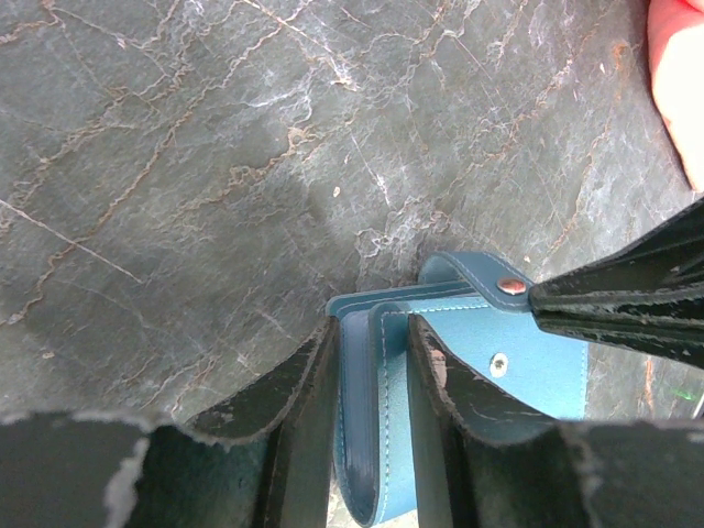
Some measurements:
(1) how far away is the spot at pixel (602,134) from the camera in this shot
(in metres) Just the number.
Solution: 0.256
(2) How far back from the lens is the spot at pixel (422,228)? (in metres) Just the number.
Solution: 0.186
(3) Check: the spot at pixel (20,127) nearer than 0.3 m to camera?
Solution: yep
